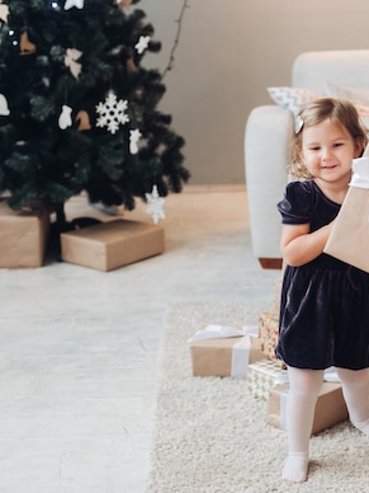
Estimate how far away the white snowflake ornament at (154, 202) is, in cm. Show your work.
Endpoints: (154, 185), (155, 224)
True span: about 14.9 cm
Span in the image = sqrt((155 - 154)^2 + (224 - 185)^2) = 39 px
Focal length: about 960 px
Distance = focal length * true span / span in the image = 960 * 14.9 / 39 = 366.8 cm
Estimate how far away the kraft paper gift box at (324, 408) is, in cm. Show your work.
Endpoints: (267, 410), (346, 407)
True span: about 18.1 cm
Span in the image = sqrt((346 - 267)^2 + (410 - 407)^2) = 79 px
Distance = focal length * true span / span in the image = 960 * 18.1 / 79 = 219.9 cm
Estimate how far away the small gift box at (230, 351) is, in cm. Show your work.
Endpoints: (190, 353), (261, 353)
True span: about 18.3 cm
Span in the image = 261 - 190 = 71 px
Distance = focal length * true span / span in the image = 960 * 18.3 / 71 = 247.4 cm
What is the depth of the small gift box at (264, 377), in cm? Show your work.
Endpoints: (267, 359), (267, 399)
True span: about 9.9 cm
Span in the image = 399 - 359 = 40 px
Distance = focal length * true span / span in the image = 960 * 9.9 / 40 = 237.6 cm
